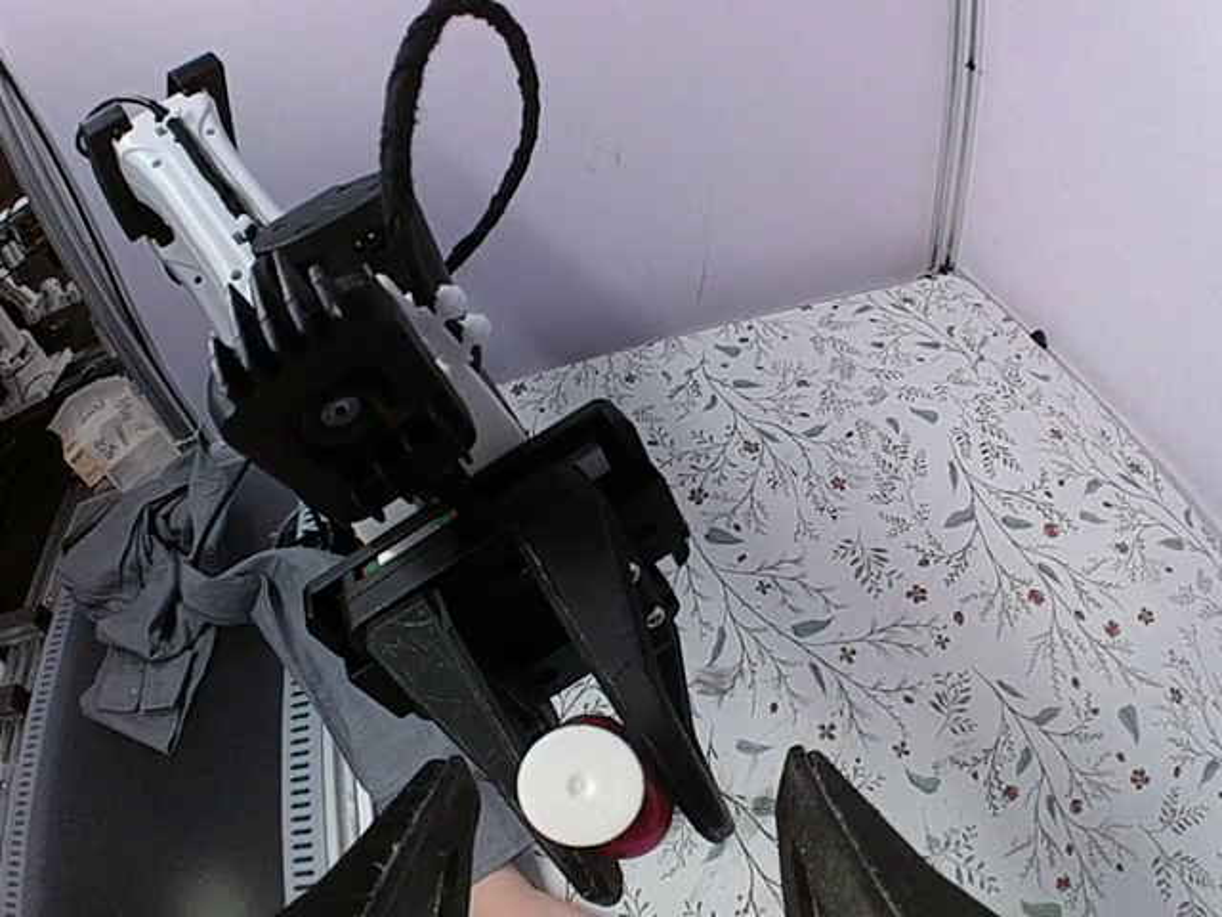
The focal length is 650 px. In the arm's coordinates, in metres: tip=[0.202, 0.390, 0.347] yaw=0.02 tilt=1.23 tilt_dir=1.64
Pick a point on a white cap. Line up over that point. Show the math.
White cap: at (579, 774)
Going straight down, the gripper lands at: (628, 801)
Gap right in the image ~ -0.008 m
Gap up in the image ~ 0.004 m
Image right, in the arm's axes = (cos(yaw), sin(yaw)) = (cos(0.02), sin(0.02)) = (1.000, 0.020)
Image up, in the arm's axes = (-sin(yaw), cos(yaw)) = (-0.020, 1.000)
Move = gap right * image right + gap up * image up = -0.008 * (1.000, 0.020) + 0.004 * (-0.020, 1.000) = (-0.008, 0.004) m
Target = tip + move = (0.202, 0.390) + (-0.008, 0.004) = (0.194, 0.394) m
Distance to move = sqrt((-0.008)**2 + 0.004**2) = 0.009 m
Lined up already (within 0.02 m)? 0.009 < 0.02, so yes
